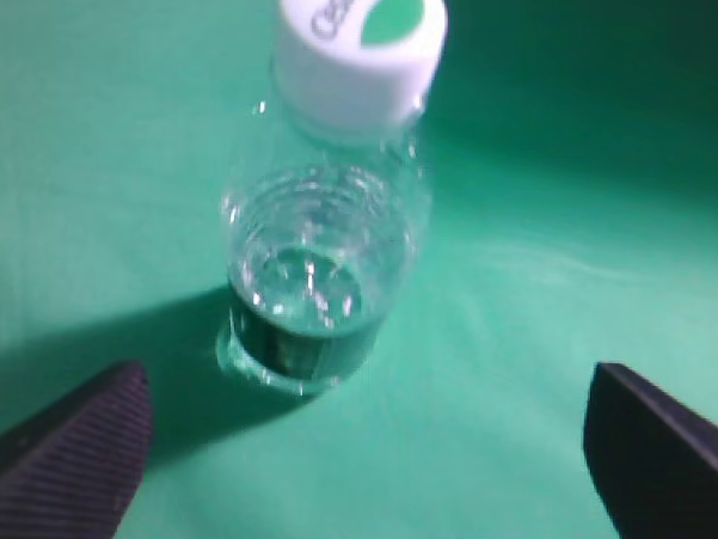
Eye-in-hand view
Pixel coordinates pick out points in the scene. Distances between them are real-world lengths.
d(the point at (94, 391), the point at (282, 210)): 68 mm
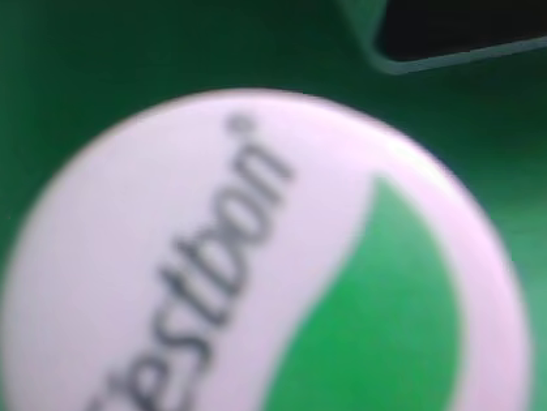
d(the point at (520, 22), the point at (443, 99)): 78 mm
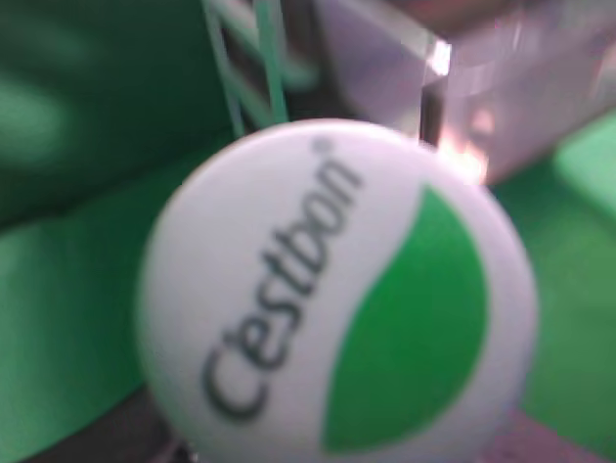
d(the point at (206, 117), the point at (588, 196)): 484 mm
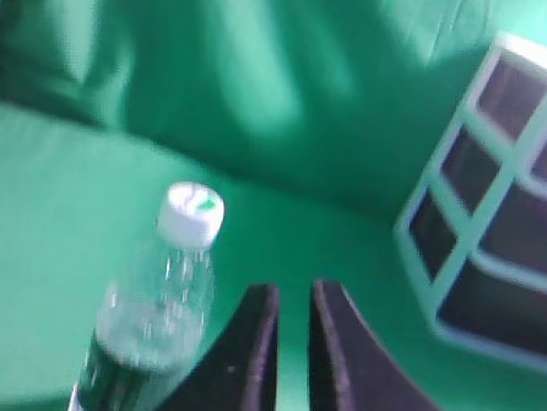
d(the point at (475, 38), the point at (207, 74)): 323 mm
